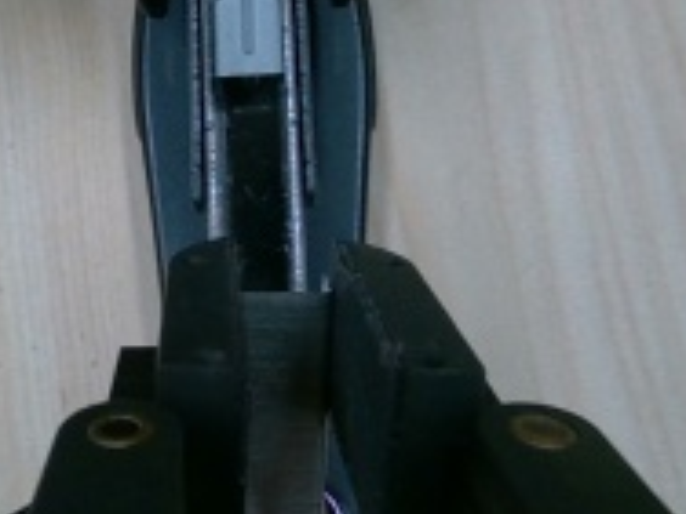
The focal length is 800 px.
(1) Pixel [432, 34] vs the grey pusher at [249, 1], which is nearer the lens?
Solution: the grey pusher at [249, 1]
(2) What is the Euclidean distance between pixel [563, 224] and pixel [235, 162]?
Solution: approximately 0.080 m
(3) what is distance of pixel [67, 103] to the camera
Solution: approximately 0.181 m
(4) Pixel [125, 180] vs pixel [235, 162]: is the first one nearer the camera?
Solution: no
(5) How distant is pixel [260, 300] from the grey pusher at [249, 1]?
Solution: approximately 0.070 m
